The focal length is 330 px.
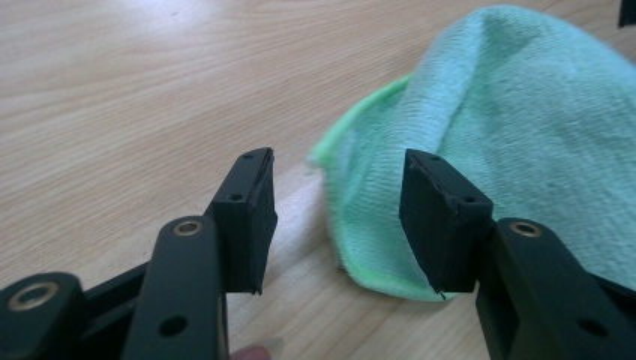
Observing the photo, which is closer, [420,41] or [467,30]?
[467,30]

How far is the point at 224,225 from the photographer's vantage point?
76mm

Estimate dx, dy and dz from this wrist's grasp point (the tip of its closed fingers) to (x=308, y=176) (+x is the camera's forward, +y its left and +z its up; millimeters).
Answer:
(44, 9, -3)

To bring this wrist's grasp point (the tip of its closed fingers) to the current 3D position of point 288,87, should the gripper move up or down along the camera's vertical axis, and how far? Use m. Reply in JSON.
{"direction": "up", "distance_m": 0.045}

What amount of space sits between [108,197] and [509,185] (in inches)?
6.76

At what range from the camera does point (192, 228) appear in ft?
0.237

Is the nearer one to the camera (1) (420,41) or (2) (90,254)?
(2) (90,254)

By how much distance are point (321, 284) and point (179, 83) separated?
0.123 meters

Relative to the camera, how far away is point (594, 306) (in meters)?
0.052

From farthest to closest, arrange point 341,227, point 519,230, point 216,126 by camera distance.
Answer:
point 216,126, point 341,227, point 519,230

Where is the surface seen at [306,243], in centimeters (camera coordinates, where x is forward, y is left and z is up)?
(13.8, 0.5, -2.7)

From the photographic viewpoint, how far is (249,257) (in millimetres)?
76

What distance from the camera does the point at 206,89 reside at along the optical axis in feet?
0.551

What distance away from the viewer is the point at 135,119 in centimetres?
15.5

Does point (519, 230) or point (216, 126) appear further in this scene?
point (216, 126)

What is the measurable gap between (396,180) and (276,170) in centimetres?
5.8

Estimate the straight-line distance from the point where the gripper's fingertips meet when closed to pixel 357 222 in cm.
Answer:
2.7

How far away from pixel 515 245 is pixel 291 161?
0.106m

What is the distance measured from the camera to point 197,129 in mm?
157

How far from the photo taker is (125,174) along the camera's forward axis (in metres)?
0.142

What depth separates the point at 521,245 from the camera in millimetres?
66

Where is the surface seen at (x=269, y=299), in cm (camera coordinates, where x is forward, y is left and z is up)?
(12.6, 1.9, -4.6)

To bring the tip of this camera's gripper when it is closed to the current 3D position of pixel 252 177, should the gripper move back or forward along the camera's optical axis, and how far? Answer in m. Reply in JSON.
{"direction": "back", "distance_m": 0.021}

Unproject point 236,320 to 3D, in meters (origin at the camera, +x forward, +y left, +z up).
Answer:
(0.121, 0.031, -0.052)

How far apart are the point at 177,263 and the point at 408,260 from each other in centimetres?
8.8

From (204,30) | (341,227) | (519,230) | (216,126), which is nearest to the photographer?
(519,230)

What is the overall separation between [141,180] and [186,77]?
6.2 cm
